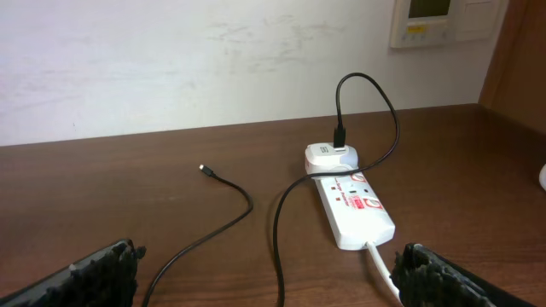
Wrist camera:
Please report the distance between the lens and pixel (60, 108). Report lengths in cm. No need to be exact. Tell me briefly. From the viewpoint of this photo, pixel (60, 108) is 57 cm away.
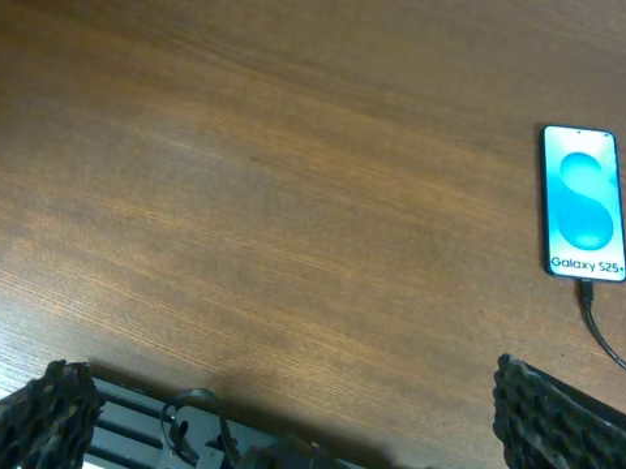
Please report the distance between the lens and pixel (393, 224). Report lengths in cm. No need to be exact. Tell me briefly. From the viewpoint of this photo, pixel (393, 224) is 41 cm away.
